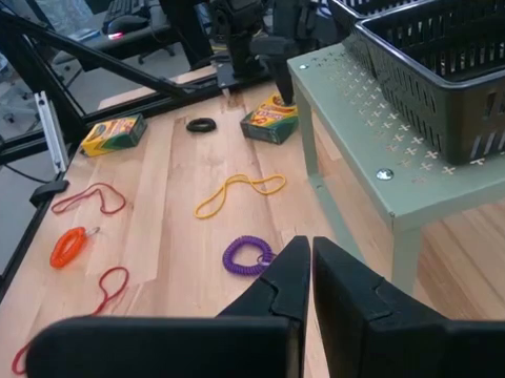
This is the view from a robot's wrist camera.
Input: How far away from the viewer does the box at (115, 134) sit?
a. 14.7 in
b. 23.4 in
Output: b. 23.4 in
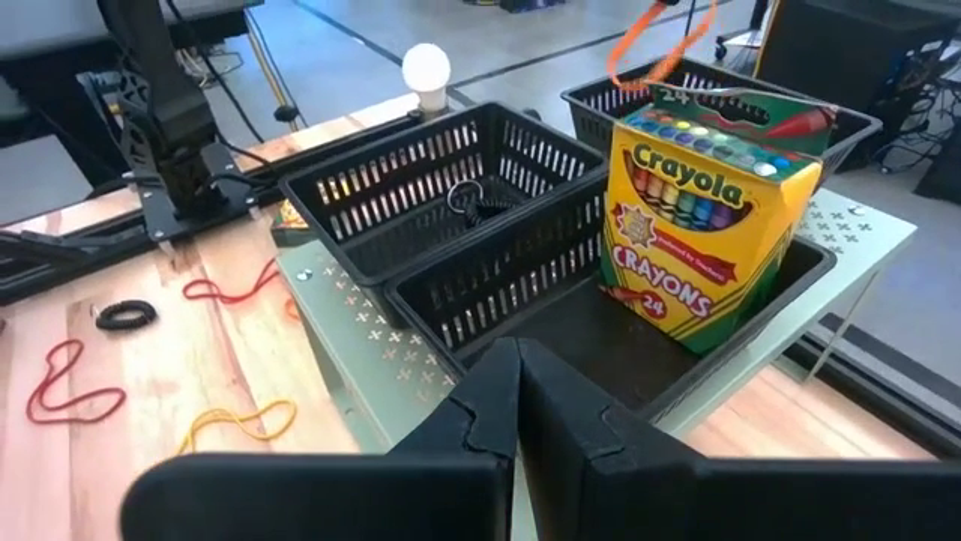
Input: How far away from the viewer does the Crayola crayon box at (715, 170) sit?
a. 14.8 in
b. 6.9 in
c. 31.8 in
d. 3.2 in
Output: b. 6.9 in
